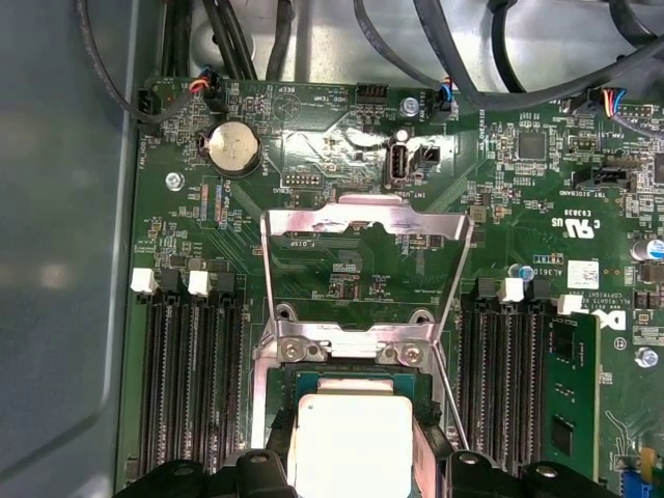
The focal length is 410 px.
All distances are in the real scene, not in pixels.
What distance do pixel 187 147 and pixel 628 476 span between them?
0.222 m

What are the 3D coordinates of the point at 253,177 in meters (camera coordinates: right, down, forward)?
(-0.031, -0.031, 0.168)

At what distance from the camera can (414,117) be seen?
0.171 meters

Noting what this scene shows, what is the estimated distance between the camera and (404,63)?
0.558ft

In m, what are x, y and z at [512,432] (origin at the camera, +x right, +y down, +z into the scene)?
(0.072, 0.070, 0.161)

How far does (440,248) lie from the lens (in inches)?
6.62

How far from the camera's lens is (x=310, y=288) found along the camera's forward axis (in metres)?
0.166

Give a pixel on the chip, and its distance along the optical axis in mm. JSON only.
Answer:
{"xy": [353, 449], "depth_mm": 141}

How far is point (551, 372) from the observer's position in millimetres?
157

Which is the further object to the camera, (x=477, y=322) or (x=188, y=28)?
(x=188, y=28)

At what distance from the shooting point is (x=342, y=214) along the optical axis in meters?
0.164

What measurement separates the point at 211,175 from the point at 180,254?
0.034 meters

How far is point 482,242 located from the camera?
168 millimetres

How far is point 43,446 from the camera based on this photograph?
0.399 feet

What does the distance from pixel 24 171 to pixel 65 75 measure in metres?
0.036

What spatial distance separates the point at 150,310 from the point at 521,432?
154 millimetres

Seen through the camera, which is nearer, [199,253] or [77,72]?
[77,72]

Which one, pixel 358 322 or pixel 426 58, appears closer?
pixel 358 322
